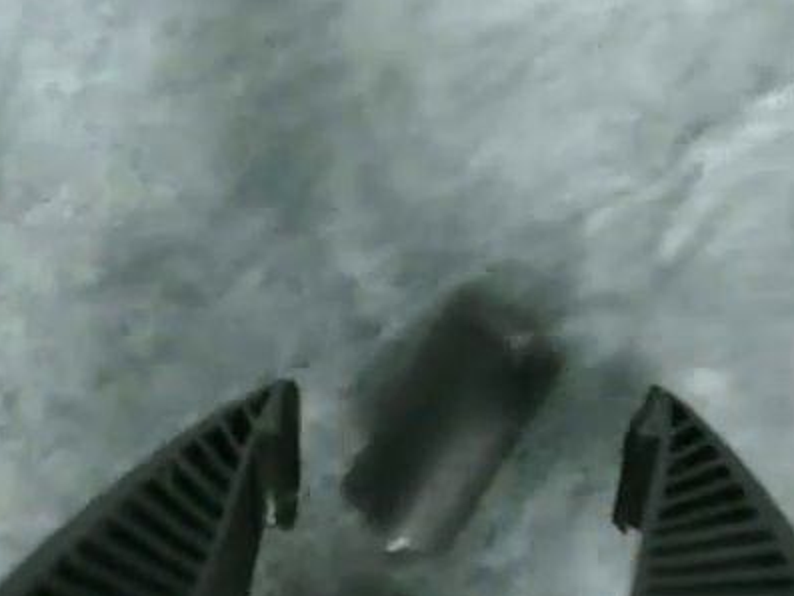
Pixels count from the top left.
What does the dark bolt @ (447, 397) measure across (centimeters)? 1.9
Find the distance between the dark bolt @ (447, 397) and the camera. Use centimeters. 12.1
Give the depth of the grey mat @ (5, 61) relative to the camera. Use centimeters. 17.6
What is the length of the dark bolt @ (447, 397) at its widest or tallest, whichever is longer (centimeters)? 3.5
